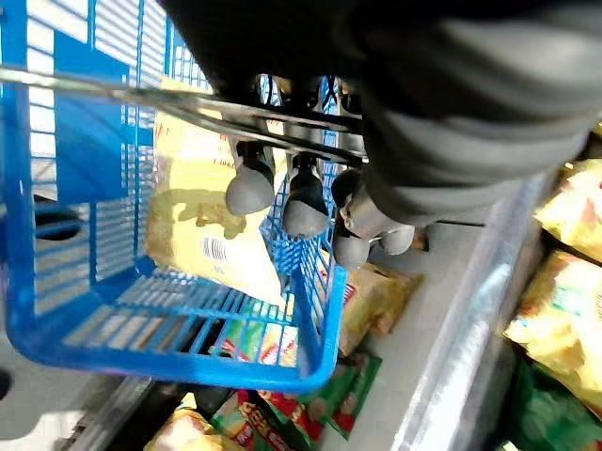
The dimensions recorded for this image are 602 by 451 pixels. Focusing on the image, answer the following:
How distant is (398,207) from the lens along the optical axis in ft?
0.26

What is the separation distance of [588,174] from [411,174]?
0.50 meters

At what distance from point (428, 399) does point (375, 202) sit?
31.5 cm

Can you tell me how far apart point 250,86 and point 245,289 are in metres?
0.25

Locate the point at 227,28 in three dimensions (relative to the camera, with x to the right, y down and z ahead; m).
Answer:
(-0.018, -0.047, 0.064)

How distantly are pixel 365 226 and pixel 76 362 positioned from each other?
247 mm

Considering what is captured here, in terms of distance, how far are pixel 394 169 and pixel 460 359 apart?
1.088 feet

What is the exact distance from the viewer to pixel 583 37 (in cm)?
3.8

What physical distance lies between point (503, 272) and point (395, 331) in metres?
0.32

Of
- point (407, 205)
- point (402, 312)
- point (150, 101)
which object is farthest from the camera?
point (402, 312)

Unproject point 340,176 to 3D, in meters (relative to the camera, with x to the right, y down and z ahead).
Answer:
(0.015, -0.030, 0.128)

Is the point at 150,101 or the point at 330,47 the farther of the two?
the point at 150,101

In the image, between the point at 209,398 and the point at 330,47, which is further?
the point at 209,398

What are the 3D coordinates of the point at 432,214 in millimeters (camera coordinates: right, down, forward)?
(33, -8, 77)

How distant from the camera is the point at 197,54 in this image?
0.08m

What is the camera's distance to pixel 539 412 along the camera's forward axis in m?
0.39

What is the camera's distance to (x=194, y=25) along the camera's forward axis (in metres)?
0.07

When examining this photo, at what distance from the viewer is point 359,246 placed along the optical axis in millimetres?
125

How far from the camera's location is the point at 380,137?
0.213ft

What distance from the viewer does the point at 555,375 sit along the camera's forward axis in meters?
0.38

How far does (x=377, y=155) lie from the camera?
70 millimetres

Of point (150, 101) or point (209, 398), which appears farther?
point (209, 398)

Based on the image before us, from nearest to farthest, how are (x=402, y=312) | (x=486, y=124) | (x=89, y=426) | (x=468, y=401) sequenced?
(x=486, y=124) → (x=468, y=401) → (x=89, y=426) → (x=402, y=312)
